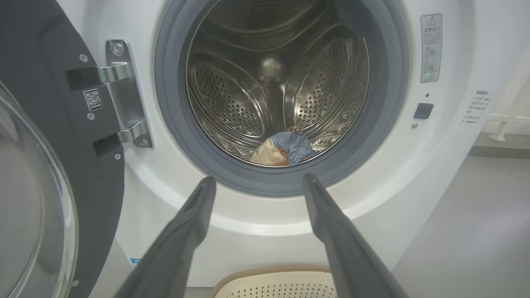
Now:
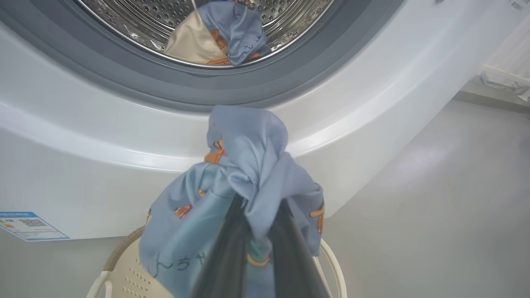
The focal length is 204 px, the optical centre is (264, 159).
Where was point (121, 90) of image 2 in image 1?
[233, 187]
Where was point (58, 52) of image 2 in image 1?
[210, 170]
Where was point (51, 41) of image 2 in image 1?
[208, 166]
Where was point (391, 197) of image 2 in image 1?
[454, 271]
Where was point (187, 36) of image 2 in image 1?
[264, 151]
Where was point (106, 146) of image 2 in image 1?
[218, 217]
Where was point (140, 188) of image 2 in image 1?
[230, 247]
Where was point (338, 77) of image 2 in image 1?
[359, 172]
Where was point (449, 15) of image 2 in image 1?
[426, 132]
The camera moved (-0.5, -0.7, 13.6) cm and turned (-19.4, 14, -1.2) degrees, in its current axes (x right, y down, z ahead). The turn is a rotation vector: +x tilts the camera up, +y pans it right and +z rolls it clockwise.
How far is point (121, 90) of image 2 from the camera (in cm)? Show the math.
Same point in image 1: (233, 187)
Lens distortion: small
Corrected for the turn = (233, 187) rotated by (19.4, -14, 1.2) degrees = (178, 115)
Disparity in x = 178 - 121 = 57 px
Pixels from centre = 178 - 264 = -86 px
Depth = (focal length * move right - pixels from centre * move ahead) / disparity = (204 * (-0.5) - (-86) * 13.6) / 57 = (-102 - (-1169.6)) / 57 = 1067.6 / 57 = 18.7 cm
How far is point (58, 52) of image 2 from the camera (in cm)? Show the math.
Same point in image 1: (210, 170)
Lens distortion: too large to triangulate
Estimated depth ≈ 14.5 cm
